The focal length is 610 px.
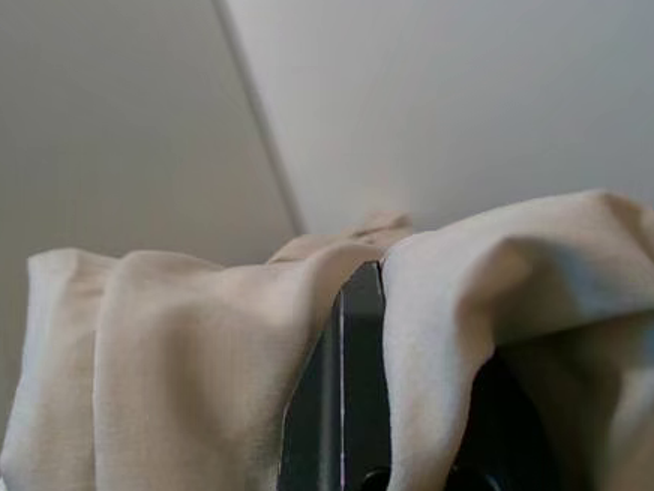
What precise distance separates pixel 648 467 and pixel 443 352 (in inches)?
1.24

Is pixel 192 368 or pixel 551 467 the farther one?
pixel 192 368

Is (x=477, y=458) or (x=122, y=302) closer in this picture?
(x=477, y=458)

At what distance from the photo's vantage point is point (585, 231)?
71mm

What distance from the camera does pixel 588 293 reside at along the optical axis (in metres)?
0.071

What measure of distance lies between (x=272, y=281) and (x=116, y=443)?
0.119ft

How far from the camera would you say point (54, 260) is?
0.404ft

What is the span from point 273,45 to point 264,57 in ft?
0.084

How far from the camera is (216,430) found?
8.3 centimetres

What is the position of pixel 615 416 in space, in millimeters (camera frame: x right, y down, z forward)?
(35, 21, 74)

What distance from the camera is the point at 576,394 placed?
0.077 meters

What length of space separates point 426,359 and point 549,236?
21 mm

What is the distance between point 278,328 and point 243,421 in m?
0.014

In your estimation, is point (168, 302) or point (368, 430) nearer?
point (368, 430)

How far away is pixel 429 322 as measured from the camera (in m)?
0.067

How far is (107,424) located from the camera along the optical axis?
8.0 centimetres

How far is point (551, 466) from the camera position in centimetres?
6.5

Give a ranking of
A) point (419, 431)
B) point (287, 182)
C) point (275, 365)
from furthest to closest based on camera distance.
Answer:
point (287, 182) → point (275, 365) → point (419, 431)

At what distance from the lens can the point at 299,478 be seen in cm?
6.5

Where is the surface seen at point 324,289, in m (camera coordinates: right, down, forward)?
(0.000, 0.007, 0.097)

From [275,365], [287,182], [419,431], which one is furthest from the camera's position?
[287,182]

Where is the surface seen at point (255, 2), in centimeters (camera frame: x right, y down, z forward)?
(-10.9, -37.4, 91.4)
